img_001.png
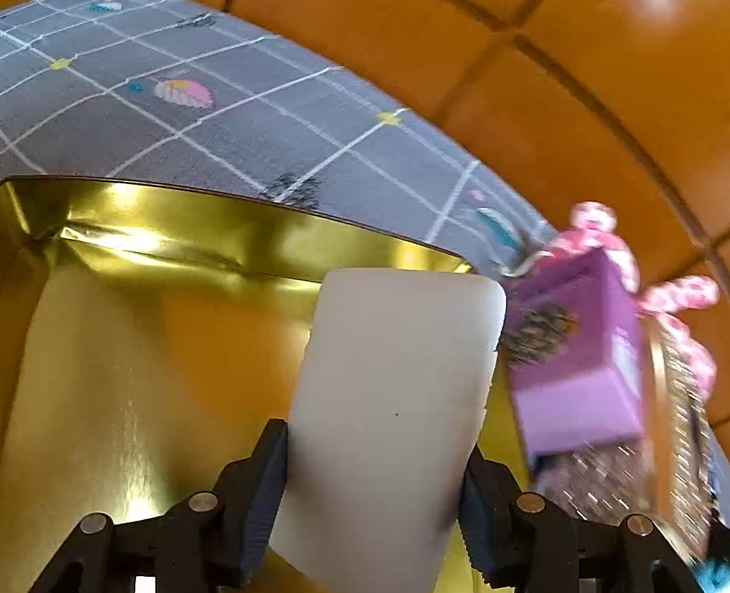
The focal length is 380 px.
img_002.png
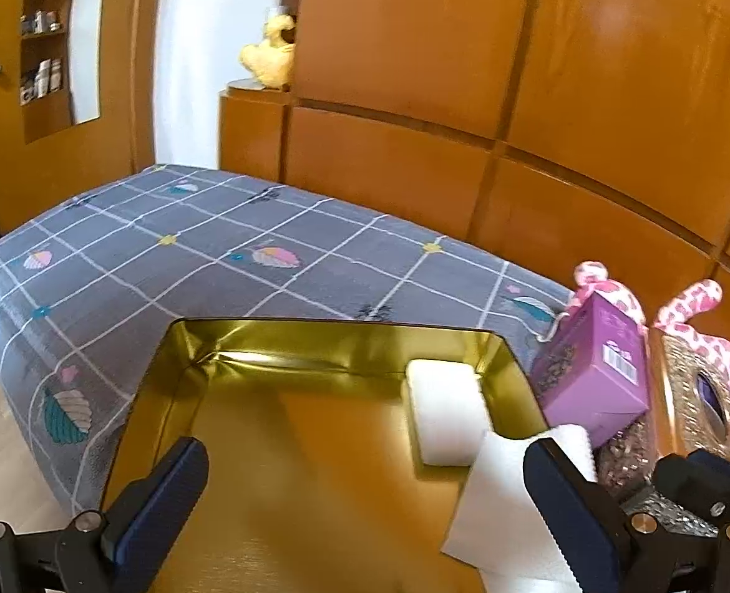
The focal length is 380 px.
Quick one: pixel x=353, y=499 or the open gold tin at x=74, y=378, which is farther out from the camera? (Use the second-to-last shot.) The open gold tin at x=74, y=378
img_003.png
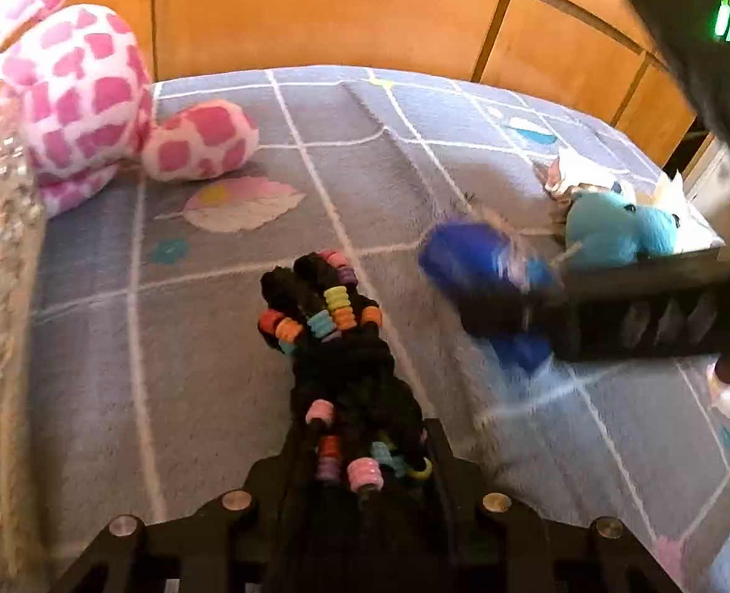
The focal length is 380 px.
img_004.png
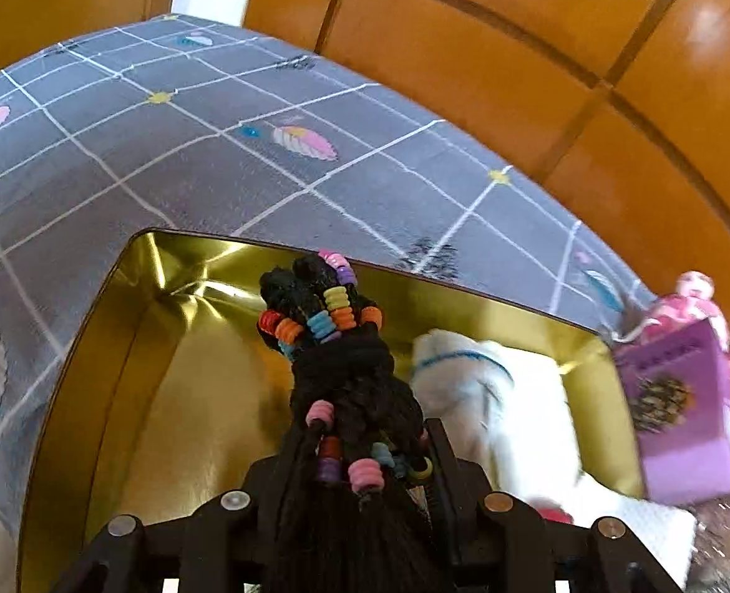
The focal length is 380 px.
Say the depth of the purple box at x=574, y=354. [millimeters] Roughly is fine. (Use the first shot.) 169 mm
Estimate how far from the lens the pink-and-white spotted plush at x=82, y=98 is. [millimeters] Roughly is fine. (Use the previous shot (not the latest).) 110 mm
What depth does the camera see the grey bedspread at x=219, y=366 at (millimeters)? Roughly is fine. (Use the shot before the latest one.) 136 mm
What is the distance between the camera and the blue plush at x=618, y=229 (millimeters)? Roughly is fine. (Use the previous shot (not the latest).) 177 mm
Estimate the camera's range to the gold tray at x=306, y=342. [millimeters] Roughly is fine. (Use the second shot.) 306 mm
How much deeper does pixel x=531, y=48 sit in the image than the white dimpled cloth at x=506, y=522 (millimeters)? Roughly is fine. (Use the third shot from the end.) 211 mm
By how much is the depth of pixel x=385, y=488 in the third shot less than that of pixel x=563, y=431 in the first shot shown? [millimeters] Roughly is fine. 88 mm
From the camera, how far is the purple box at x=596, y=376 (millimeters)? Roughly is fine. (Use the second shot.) 217 mm
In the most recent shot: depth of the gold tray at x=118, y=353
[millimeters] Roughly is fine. 150 mm
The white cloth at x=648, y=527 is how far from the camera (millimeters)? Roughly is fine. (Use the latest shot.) 125 mm
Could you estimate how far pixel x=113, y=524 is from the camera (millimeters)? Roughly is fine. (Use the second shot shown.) 59 mm
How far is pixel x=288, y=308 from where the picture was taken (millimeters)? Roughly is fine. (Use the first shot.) 210 mm
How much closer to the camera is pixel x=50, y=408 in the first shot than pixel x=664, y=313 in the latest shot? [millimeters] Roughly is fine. 123 mm
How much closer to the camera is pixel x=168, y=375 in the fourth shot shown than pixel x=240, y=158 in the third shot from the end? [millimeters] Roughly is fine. 607 mm
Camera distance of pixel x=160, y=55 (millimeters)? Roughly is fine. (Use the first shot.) 309 mm
